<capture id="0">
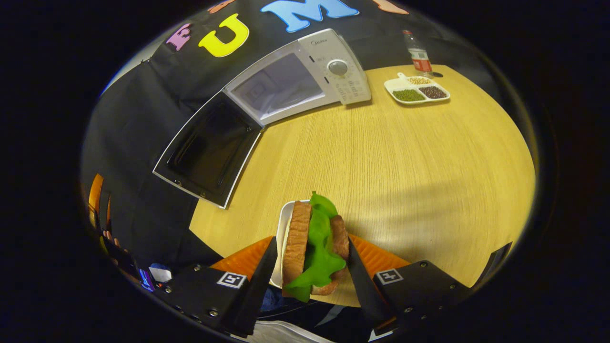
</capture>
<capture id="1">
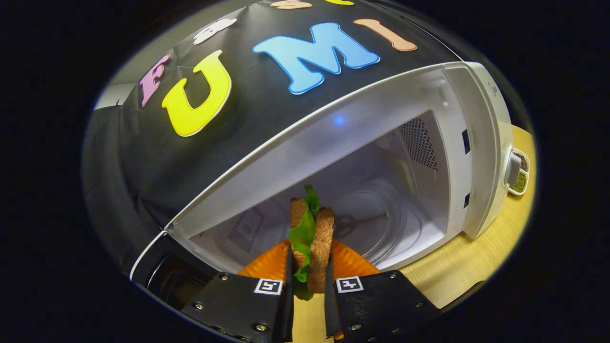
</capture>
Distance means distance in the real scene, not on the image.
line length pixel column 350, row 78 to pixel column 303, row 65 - 5.6in
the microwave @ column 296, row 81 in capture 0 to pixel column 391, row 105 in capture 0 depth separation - 2.8in
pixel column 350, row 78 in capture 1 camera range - 13.5in
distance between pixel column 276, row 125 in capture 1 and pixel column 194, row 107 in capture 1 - 12.4in
